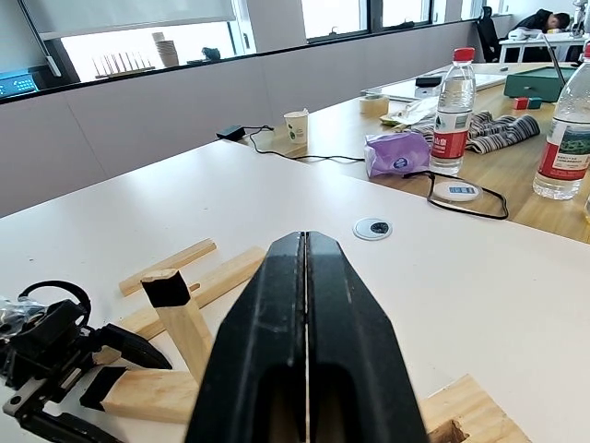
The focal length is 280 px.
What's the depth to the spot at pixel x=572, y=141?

40.5cm

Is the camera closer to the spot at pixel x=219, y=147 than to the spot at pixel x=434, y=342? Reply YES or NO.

NO

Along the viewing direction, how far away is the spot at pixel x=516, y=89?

95.0cm

